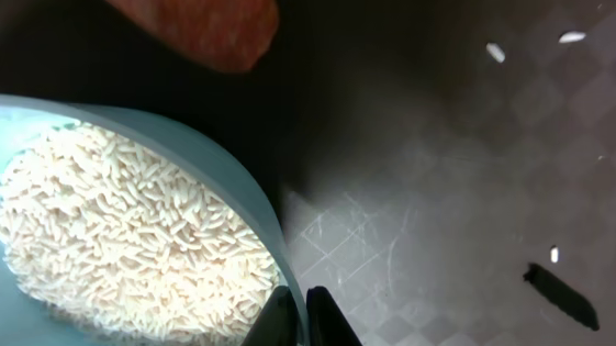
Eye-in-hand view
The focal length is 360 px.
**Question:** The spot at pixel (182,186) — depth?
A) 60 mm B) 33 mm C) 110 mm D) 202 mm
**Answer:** C)

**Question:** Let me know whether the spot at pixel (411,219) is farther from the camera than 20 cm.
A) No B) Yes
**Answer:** A)

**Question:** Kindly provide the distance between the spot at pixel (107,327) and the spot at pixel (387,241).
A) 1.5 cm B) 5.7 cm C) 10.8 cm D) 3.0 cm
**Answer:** C)

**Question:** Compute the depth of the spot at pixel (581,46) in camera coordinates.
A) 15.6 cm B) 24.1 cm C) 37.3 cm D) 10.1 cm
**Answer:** D)

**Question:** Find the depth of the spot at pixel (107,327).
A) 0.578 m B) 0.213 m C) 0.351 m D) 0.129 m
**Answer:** D)

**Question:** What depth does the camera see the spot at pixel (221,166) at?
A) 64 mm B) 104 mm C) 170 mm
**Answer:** B)

